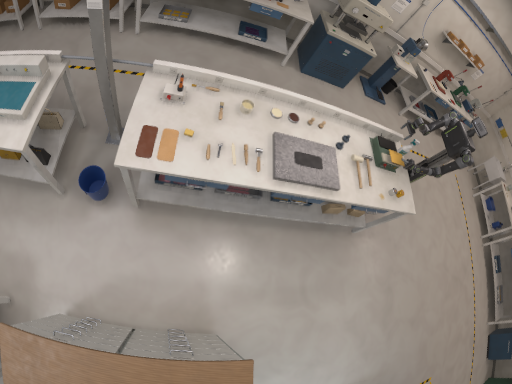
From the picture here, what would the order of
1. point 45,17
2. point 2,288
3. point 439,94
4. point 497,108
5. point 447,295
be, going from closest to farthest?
point 2,288
point 45,17
point 447,295
point 439,94
point 497,108

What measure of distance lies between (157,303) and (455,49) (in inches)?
230.80

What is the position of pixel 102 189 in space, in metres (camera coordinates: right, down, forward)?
(-1.235, -0.020, 1.787)

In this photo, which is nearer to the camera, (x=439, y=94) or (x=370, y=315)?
(x=370, y=315)

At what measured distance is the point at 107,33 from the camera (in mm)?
1132

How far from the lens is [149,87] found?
1.494 m

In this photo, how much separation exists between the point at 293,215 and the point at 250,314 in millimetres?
975

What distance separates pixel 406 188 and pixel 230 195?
5.263 feet

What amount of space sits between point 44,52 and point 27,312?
6.833 feet

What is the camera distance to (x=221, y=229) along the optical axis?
88.75 inches

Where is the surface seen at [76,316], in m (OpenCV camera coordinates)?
(-1.469, 1.019, 1.536)

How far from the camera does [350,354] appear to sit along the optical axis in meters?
2.225

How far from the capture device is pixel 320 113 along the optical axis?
1956mm

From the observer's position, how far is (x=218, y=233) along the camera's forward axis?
7.322 ft

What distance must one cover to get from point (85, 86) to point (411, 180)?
385.5cm

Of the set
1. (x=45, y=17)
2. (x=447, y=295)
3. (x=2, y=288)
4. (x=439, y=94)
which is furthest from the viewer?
(x=439, y=94)

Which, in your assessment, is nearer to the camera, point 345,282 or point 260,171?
point 260,171

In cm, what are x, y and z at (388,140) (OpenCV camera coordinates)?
(119.8, -46.6, 204.9)

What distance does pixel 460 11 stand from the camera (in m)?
2.396

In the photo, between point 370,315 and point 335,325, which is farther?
point 370,315

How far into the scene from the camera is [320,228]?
2625 millimetres

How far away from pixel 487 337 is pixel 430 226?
3.556 metres

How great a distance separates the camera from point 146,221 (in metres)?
2.039
